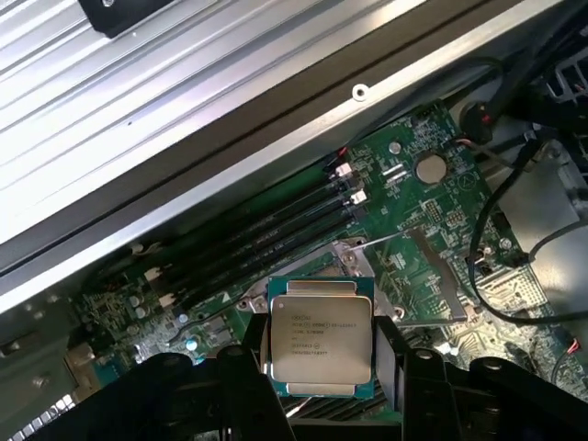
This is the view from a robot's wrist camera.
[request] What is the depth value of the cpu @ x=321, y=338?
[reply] about 13.7 centimetres
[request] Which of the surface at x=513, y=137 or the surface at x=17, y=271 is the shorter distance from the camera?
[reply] the surface at x=17, y=271
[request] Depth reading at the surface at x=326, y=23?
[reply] about 27.1 centimetres
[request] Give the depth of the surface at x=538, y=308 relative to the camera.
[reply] about 24.9 centimetres
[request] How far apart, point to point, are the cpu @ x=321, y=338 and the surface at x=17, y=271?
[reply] about 10.3 centimetres
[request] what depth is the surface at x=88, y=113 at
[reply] about 28.2 centimetres
